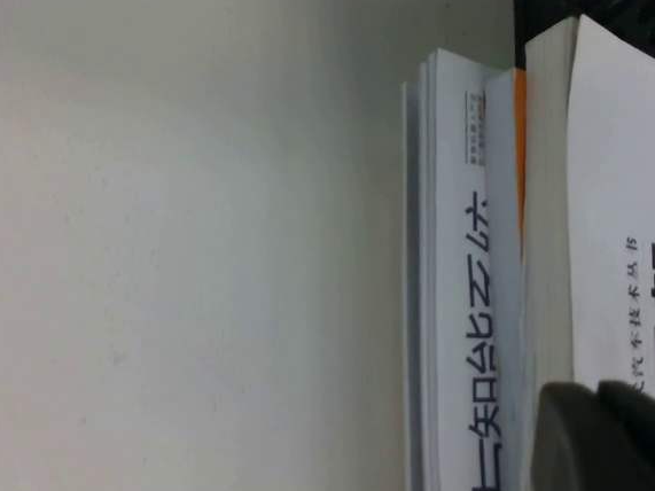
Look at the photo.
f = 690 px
In this picture, how far from the camera is the point at column 455, row 88?
About 9.1 inches.
The point at column 194, row 122 is how far from the point at column 39, row 7?
About 2.4 inches.
What depth does the camera see the point at column 173, row 301 at?
About 9.3 inches.
So how far away from us is the point at column 522, row 131 in this picture?
About 8.8 inches.
Compare the depth of the point at column 470, row 47 and the point at column 39, row 7; which is closer to the camera?
The point at column 39, row 7.
What is the distance between the camera and the point at column 445, row 160?
About 8.8 inches.
Taking depth into account, what's the distance between the point at column 445, row 160 and the point at column 455, row 88?
About 1.0 inches.
